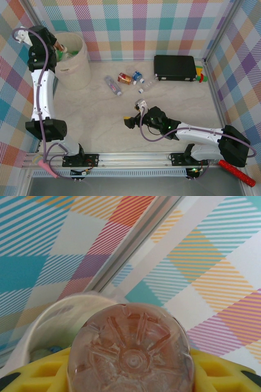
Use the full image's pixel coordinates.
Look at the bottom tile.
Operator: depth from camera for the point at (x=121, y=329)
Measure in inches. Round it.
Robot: The depth is 3 inches.
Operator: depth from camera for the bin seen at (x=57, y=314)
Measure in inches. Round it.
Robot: The depth is 12 inches.
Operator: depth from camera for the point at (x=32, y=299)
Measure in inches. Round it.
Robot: The depth is 14 inches.
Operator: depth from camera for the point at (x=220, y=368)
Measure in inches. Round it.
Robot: The depth is 3 inches.
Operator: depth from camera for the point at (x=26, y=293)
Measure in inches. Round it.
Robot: The depth is 13 inches.
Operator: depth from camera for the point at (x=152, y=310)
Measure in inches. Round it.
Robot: The depth is 3 inches.
